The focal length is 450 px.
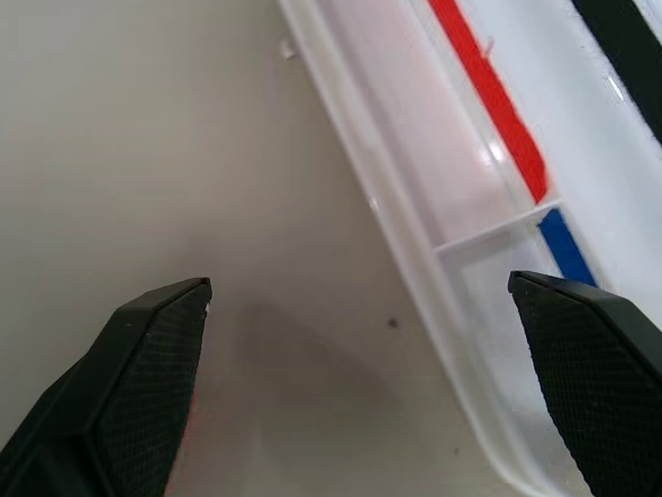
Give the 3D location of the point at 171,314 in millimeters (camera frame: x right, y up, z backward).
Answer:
(-28, -12, -78)

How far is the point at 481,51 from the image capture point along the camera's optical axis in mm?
125

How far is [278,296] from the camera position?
0.11 m

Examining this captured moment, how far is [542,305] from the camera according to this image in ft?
0.29

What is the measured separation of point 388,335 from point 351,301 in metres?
0.01

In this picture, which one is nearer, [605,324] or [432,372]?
[605,324]

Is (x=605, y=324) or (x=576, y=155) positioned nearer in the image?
(x=605, y=324)

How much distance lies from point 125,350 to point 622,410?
0.241 feet

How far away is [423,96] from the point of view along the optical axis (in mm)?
121

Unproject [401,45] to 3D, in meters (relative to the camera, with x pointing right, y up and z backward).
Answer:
(0.020, 0.057, -0.123)

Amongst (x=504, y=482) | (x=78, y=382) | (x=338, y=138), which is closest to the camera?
(x=78, y=382)

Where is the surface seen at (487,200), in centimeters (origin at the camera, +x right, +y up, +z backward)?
(4.1, 1.3, -11.7)

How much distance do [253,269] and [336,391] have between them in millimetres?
35

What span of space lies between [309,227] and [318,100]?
0.119ft

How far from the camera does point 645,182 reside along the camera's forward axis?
115 millimetres

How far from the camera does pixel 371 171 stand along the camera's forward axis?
116mm

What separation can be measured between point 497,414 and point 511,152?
68 mm

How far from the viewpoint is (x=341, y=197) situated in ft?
0.38

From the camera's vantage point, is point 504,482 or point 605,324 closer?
point 605,324

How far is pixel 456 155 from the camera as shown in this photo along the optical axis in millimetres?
119

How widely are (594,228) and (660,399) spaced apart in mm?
65

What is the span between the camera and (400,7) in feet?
0.41

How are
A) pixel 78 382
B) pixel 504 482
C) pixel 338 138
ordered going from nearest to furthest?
1. pixel 78 382
2. pixel 504 482
3. pixel 338 138
